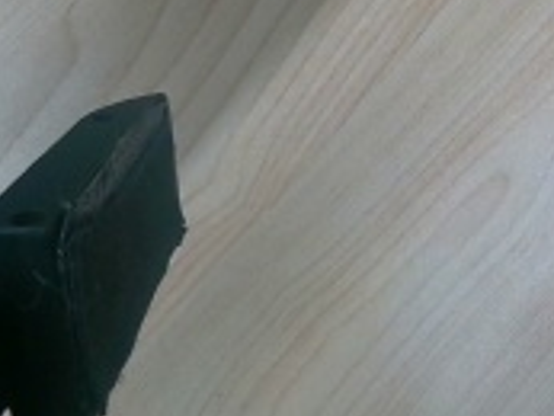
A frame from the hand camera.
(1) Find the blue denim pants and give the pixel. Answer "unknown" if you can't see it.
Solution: unknown
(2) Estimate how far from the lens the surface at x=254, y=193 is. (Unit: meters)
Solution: 0.208 m.
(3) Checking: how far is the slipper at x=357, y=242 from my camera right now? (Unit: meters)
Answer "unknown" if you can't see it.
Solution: unknown
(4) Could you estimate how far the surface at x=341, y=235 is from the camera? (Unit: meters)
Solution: 0.206 m.
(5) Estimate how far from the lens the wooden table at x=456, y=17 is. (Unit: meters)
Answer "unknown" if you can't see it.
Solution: 0.207 m.
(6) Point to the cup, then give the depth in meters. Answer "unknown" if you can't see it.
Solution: unknown
